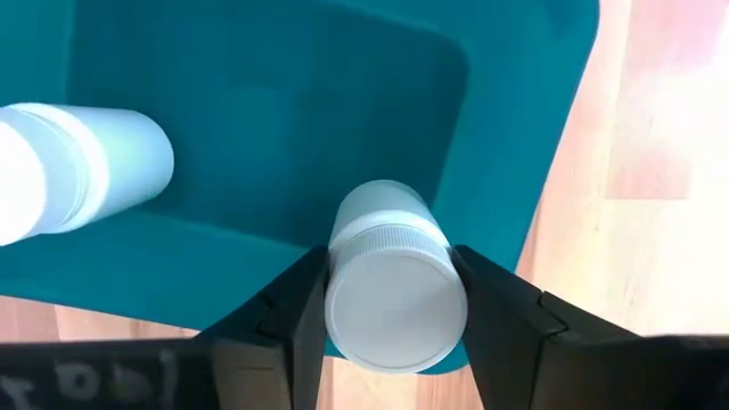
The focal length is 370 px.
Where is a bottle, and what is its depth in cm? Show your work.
Position in the image: (392, 284)
Endpoints: (329, 276), (458, 276)
Size in the image = 458 - 329 = 129 px
True size ≈ 3.0 cm
Distance = focal length * true size / size in the image = 370 * 3.0 / 129 = 8.6 cm
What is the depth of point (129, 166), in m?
0.125
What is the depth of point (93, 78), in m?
0.154
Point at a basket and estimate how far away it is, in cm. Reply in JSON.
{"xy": [285, 125], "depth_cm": 16.4}
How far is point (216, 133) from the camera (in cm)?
16.3
